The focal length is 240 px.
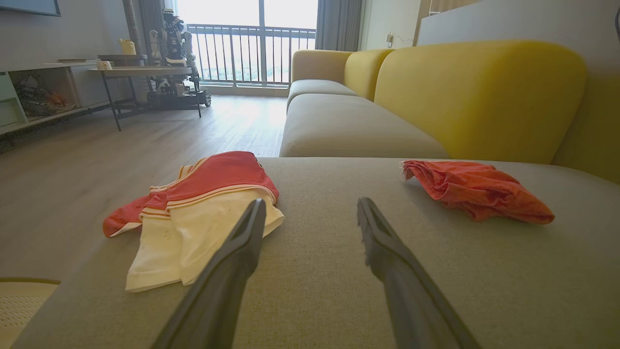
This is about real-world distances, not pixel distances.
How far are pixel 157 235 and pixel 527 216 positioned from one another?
19.68 inches

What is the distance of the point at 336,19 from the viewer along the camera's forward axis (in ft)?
11.215

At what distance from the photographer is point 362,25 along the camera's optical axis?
3278 millimetres

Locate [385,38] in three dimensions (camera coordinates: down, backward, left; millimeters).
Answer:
(-1468, -2335, -758)

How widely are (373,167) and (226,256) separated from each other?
46.3 centimetres

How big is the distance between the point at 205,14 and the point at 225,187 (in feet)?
14.321

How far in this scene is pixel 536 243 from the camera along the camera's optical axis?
1.019ft

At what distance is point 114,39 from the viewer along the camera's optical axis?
105.16 inches

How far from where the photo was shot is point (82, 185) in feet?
3.790

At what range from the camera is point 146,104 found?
8.713 ft

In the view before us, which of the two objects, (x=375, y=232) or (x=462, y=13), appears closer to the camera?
(x=375, y=232)

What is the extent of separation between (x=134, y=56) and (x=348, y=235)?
10.447 ft

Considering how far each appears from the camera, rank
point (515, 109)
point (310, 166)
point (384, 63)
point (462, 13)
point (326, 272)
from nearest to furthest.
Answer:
point (326, 272)
point (310, 166)
point (515, 109)
point (462, 13)
point (384, 63)

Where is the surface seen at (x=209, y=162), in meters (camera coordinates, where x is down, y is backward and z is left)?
(-0.038, -0.390, 0.165)

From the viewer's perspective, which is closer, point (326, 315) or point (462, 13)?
point (326, 315)

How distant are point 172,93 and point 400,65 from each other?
101.71 inches

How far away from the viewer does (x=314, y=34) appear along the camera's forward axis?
3666 millimetres

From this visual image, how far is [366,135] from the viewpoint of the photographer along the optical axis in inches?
31.93

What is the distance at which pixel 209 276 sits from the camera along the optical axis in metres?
0.066

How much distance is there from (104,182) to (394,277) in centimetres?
156.3

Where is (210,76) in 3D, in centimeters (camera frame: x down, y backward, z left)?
(-180.0, -389.6, 165.1)

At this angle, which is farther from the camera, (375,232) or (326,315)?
(326,315)

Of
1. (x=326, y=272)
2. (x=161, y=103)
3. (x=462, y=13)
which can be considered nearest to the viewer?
(x=326, y=272)
